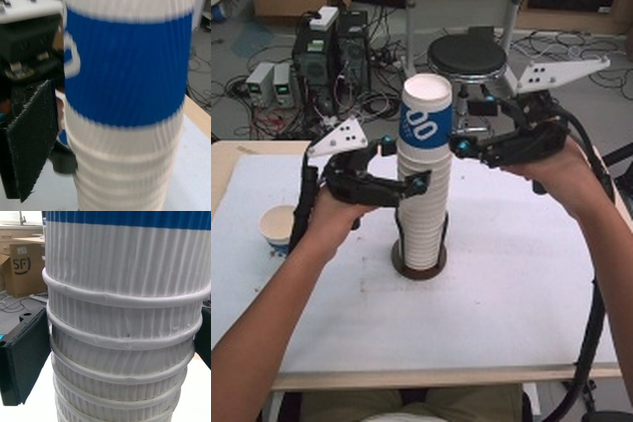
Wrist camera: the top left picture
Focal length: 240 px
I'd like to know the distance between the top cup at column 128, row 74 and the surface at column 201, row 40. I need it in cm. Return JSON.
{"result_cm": 275}
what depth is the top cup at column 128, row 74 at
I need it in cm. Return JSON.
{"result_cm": 11}
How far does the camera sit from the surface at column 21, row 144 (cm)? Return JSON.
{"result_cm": 8}
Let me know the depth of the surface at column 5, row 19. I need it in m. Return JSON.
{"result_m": 0.17}
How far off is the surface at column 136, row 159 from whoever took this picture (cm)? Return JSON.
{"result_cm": 13}
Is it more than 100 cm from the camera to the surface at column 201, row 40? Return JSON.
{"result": true}
